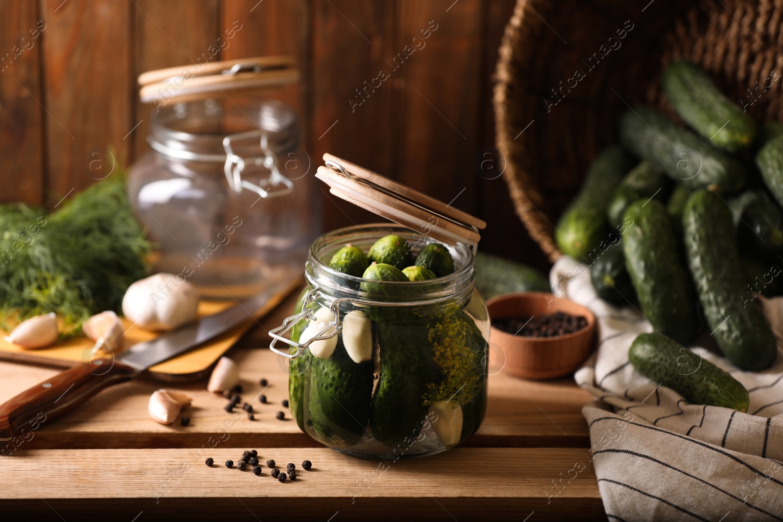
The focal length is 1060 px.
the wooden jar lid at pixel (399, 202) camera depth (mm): 512
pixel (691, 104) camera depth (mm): 706
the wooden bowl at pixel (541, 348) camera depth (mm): 617
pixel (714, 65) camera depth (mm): 756
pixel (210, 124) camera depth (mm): 773
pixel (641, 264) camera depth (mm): 634
